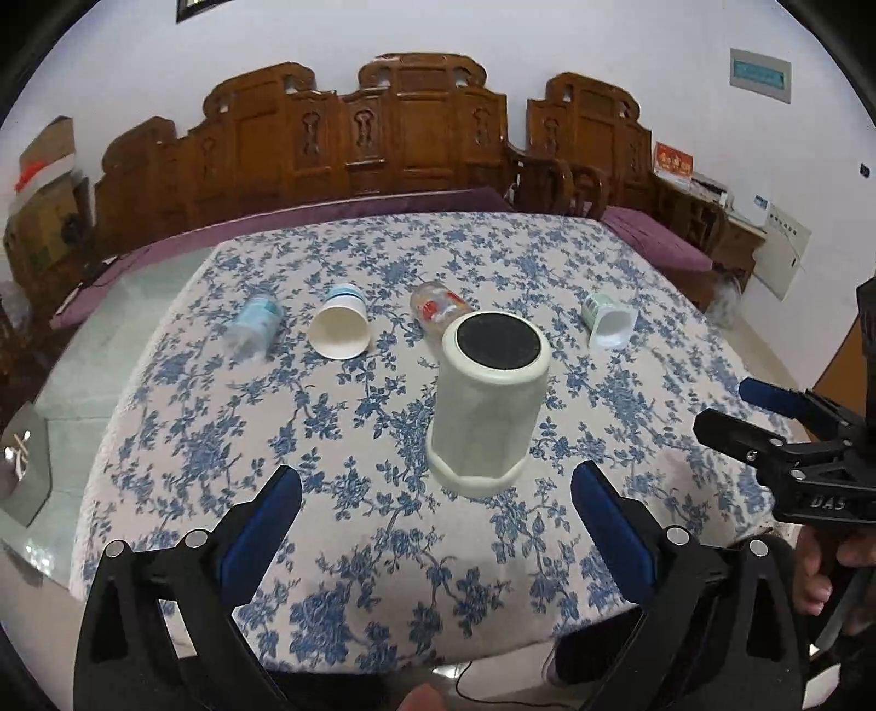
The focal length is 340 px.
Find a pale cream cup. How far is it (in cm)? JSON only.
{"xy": [488, 405], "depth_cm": 19.8}
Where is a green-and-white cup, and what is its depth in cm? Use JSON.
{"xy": [608, 323], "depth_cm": 39.2}
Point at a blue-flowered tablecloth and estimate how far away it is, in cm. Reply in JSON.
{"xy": [340, 427], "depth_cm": 31.7}
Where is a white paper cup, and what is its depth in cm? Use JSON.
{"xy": [340, 328], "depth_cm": 36.5}
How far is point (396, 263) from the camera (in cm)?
55.2
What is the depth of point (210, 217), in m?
1.15
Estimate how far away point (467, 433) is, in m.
0.22
